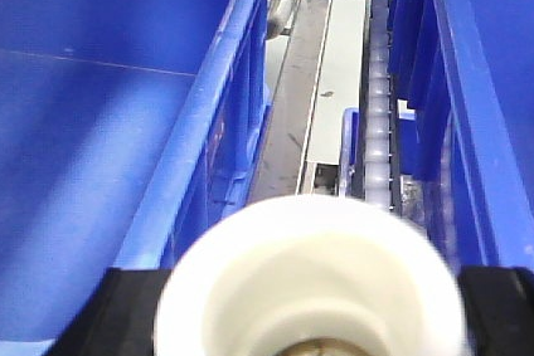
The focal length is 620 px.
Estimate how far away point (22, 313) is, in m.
0.393
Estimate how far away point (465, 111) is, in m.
0.320
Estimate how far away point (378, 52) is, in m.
0.733
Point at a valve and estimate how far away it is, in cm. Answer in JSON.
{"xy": [311, 332], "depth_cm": 10.8}
